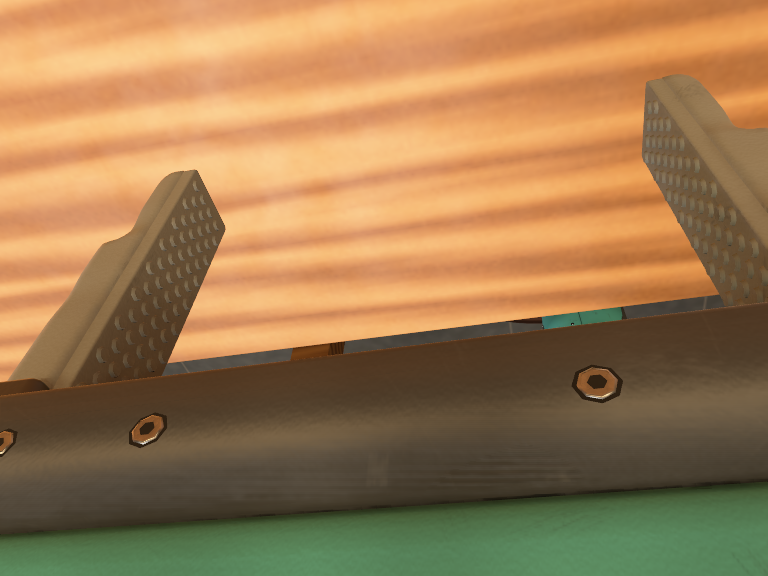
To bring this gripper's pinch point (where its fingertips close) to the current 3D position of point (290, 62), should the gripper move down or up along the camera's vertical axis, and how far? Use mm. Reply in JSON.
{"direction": "up", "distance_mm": 104}

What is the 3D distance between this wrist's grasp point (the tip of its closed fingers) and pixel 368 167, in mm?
254

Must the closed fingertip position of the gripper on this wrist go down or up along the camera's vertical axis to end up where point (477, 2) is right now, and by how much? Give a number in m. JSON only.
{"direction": "up", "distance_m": 0.127}

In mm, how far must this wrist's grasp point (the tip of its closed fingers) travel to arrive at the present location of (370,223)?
279

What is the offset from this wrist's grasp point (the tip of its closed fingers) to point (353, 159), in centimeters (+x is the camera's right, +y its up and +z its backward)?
(-2.8, 5.5, -24.5)

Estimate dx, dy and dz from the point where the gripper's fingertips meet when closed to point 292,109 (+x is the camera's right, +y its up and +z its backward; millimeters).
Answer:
(-66, 82, -224)

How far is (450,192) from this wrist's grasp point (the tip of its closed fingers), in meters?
0.262

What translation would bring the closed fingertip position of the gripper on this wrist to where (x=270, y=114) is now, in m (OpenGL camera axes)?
(-0.080, 0.080, -0.227)

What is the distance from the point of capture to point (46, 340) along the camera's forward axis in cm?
10.9

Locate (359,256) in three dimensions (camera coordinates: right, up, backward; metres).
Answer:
(-0.019, 0.024, -0.448)

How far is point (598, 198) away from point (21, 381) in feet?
1.239

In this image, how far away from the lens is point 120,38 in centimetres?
35.0

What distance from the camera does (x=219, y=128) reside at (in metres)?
0.385

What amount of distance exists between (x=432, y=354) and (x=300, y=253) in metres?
0.391

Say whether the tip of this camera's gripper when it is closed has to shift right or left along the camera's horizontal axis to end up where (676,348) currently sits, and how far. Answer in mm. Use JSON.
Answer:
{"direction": "right", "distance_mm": 23}

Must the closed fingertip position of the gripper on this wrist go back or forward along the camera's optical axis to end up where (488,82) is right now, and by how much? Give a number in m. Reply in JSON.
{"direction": "forward", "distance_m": 0.205}

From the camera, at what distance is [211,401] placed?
0.228ft

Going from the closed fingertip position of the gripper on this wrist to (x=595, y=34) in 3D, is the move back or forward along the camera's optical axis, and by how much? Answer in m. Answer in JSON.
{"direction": "forward", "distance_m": 0.183}

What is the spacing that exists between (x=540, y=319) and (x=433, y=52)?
1042 millimetres

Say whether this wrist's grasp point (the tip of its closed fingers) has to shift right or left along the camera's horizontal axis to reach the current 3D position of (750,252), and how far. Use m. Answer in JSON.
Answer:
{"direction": "right", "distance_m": 0.049}
